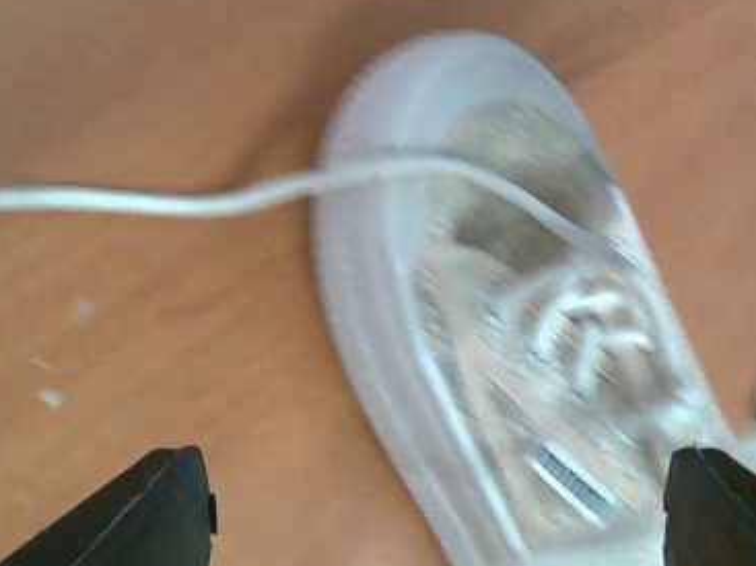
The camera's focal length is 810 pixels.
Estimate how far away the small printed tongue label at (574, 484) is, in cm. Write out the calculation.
Real size ≈ 2.6 cm
Edge pixels: (535, 448), (612, 519)
Size in the image = √((612 − 535)² + (519 − 448)²) = 105 px
Depth = focal length × real size ÷ size in the image = 810 × 2.6 ÷ 105 = 20.1 cm
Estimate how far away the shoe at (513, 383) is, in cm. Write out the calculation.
Real size ≈ 9.3 cm
Edge pixels: (383, 442), (673, 313)
Size in the image = √((673 − 383)² + (442 − 313)²) = 317 px
Depth = focal length × real size ÷ size in the image = 810 × 9.3 ÷ 317 = 23.8 cm
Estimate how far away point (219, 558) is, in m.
0.22
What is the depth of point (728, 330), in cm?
31.7
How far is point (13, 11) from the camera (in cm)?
24.0
